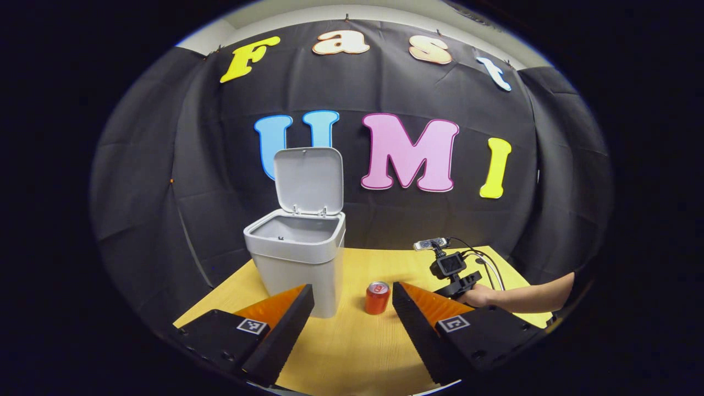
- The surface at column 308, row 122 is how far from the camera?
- 555 mm
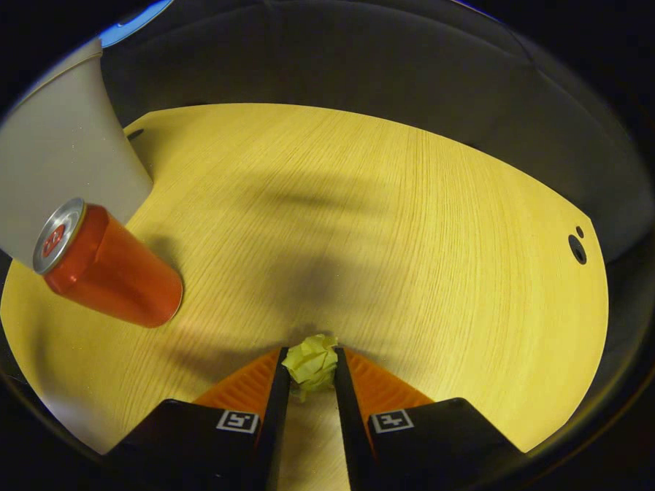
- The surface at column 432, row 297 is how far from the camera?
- 165 mm
